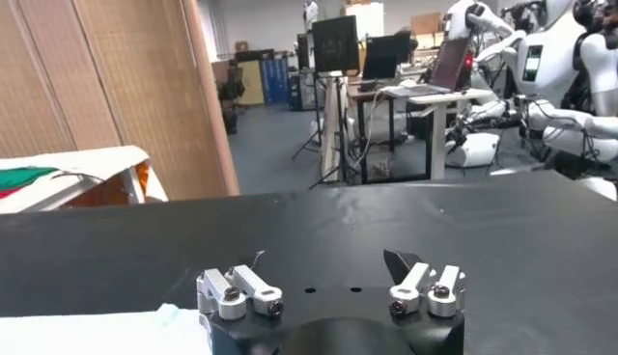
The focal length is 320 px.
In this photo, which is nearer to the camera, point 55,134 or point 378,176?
point 55,134

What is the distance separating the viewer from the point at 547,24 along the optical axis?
4.761 feet

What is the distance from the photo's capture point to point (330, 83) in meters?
2.473

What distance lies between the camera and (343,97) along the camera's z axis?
90.14 inches

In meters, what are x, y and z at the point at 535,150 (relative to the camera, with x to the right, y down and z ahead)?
(2.009, -0.285, 2.821)

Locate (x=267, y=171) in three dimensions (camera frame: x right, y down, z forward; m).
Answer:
(-0.444, -0.119, 3.278)

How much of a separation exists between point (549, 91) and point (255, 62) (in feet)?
18.892

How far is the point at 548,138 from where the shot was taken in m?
1.549

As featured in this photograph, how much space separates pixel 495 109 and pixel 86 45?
221.8 centimetres

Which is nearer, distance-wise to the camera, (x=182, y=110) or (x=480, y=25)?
(x=182, y=110)

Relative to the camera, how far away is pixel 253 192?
9.228 ft

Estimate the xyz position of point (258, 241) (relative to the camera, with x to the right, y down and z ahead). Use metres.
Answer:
(-0.078, 0.087, 0.471)

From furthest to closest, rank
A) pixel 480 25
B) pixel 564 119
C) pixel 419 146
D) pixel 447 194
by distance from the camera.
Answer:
pixel 419 146 → pixel 480 25 → pixel 564 119 → pixel 447 194

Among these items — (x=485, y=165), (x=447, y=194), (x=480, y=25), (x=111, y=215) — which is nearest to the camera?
(x=447, y=194)

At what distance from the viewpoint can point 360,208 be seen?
1.729ft

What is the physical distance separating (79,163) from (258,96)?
5929 millimetres

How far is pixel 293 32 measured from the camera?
20.933 ft

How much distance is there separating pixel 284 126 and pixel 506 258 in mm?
4725

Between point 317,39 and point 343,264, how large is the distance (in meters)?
2.019

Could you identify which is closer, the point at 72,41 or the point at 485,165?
the point at 72,41

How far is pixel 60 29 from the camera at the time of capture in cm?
162.9

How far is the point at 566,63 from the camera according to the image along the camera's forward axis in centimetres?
139.4

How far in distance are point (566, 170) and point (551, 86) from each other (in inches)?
21.49
